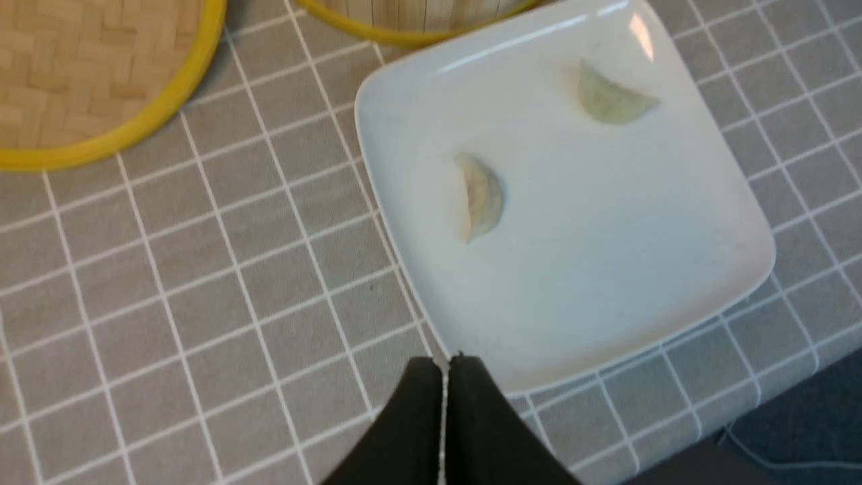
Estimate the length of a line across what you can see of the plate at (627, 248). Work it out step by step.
Physical size ≈ 24.3 cm
Edge pixels: (488, 28), (632, 353)
Size in pixels = √((632 − 488)² + (353 − 28)²) = 355 px
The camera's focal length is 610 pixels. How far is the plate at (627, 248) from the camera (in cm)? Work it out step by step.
Depth = focal length × physical size ÷ size in pixels = 610 × 24.3 ÷ 355 = 41.8 cm
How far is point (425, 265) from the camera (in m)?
0.396
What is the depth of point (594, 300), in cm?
40.3
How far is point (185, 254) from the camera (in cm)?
39.7
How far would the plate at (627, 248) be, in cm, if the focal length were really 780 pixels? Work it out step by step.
Depth = focal length × physical size ÷ size in pixels = 780 × 24.3 ÷ 355 = 53.4 cm
